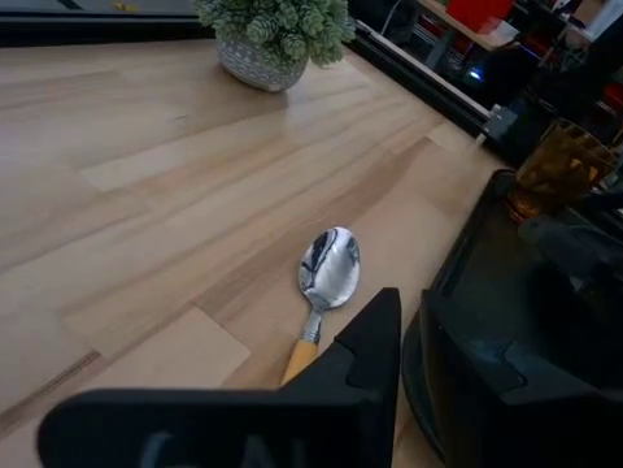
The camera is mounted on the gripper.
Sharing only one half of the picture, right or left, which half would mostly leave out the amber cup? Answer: Left.
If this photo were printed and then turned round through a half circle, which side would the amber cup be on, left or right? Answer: Left.
